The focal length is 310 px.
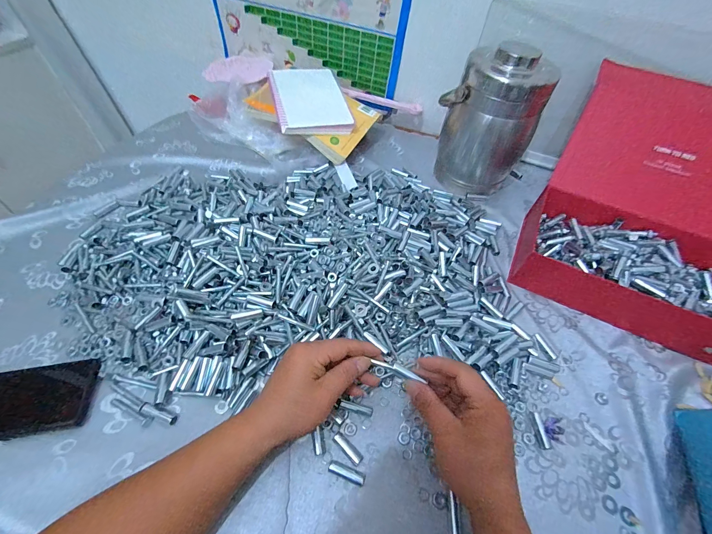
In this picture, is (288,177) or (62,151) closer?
(288,177)

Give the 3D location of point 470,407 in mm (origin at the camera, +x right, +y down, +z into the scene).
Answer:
(104, 128, 277)

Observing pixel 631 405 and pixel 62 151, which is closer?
pixel 631 405

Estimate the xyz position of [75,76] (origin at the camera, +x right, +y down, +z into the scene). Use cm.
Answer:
(-90.4, -61.3, 98.3)

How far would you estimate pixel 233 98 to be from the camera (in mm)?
677

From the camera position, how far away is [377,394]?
380 millimetres

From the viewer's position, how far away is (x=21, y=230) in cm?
48.2

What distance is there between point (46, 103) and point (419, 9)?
3.744ft

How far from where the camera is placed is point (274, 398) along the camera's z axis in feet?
0.94

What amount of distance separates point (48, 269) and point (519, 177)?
86.1 centimetres

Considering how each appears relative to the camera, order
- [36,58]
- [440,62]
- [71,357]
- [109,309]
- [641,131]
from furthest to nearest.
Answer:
[36,58] → [440,62] → [641,131] → [109,309] → [71,357]

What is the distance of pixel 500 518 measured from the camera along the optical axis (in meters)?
0.24

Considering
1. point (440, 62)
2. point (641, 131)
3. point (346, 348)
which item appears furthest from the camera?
point (440, 62)

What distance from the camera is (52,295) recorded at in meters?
0.43

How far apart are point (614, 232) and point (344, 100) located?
0.56 metres

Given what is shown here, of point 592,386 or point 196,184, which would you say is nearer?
point 592,386

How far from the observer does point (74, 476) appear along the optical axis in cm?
30.9

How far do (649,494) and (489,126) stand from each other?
54.5 centimetres

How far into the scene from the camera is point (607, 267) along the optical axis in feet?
1.46

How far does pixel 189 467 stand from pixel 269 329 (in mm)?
160

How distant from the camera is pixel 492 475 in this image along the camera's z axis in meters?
0.25

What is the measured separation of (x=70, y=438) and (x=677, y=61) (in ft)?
3.48

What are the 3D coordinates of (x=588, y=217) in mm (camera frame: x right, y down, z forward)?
(405, -85, 531)
